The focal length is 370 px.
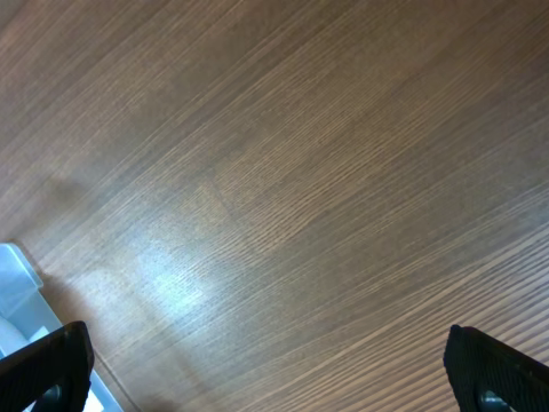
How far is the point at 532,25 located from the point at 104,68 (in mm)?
409

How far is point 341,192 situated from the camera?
0.349 meters

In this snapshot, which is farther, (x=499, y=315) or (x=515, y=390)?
(x=499, y=315)

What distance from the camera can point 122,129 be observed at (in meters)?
0.402

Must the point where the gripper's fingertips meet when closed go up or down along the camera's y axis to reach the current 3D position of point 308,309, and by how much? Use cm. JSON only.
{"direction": "down", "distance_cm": 6.8}

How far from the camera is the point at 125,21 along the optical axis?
390 mm

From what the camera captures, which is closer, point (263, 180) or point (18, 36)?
point (263, 180)

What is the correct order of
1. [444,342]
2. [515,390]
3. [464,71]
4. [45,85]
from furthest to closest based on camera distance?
1. [45,85]
2. [444,342]
3. [464,71]
4. [515,390]

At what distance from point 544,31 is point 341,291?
0.919ft

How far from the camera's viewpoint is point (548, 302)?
1.029 ft

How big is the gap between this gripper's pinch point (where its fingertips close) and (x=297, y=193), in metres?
0.270

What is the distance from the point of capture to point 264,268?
0.375m

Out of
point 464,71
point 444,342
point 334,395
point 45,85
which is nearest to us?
point 464,71

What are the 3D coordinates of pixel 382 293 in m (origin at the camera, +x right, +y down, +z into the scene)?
(0.102, 0.082, 0.348)

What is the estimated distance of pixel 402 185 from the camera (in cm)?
33.5

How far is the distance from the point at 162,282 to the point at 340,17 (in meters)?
0.320

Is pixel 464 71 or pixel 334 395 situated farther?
pixel 334 395

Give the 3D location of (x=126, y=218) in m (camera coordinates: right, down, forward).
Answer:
(-0.163, 0.013, 0.411)

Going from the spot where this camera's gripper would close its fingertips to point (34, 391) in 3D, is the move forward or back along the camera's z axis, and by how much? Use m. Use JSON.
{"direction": "back", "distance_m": 0.023}

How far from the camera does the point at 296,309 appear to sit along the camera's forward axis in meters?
0.370

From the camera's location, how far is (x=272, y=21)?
0.351m

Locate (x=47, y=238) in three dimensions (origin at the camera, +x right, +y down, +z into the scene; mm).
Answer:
(-269, 39, 440)

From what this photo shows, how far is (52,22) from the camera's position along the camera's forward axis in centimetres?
41.3

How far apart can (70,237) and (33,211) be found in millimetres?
59

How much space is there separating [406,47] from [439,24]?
3.2cm

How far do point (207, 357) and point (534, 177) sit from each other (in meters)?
0.359

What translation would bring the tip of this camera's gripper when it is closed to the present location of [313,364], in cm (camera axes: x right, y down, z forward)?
(3.9, 12.4, 27.6)
